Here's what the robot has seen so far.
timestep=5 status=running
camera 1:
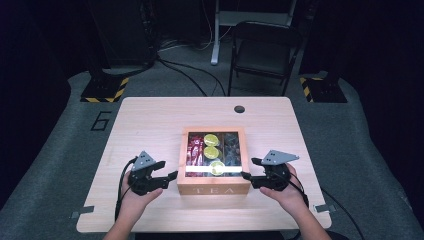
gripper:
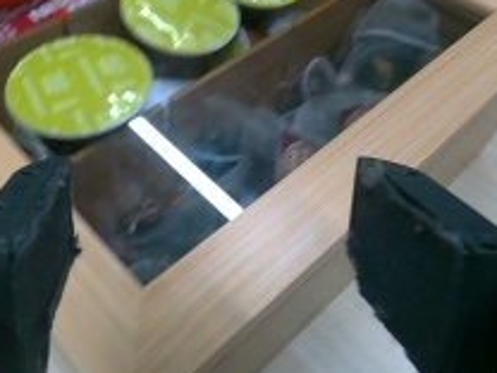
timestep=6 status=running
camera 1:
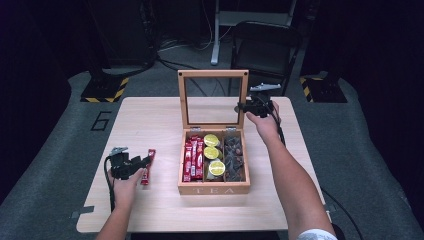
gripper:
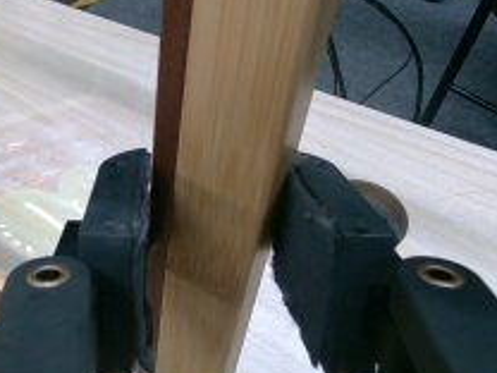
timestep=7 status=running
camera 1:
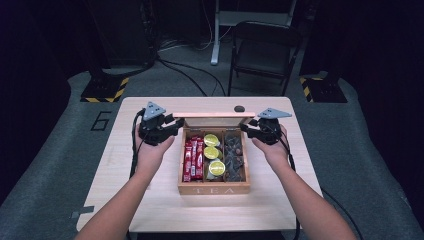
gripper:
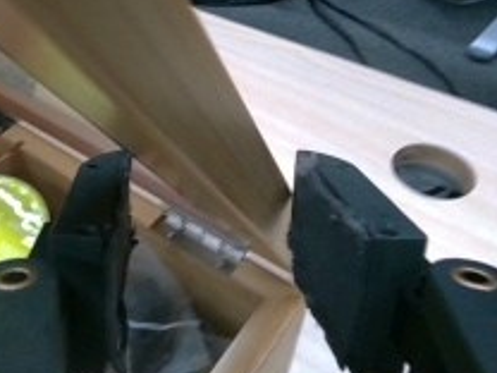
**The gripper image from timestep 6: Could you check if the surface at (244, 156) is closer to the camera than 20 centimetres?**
yep

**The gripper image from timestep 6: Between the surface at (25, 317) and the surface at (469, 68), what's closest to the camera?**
the surface at (25, 317)

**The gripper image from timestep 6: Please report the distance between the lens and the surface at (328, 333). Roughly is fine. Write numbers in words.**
eight centimetres

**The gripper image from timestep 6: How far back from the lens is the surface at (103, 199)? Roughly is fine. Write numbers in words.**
eight centimetres

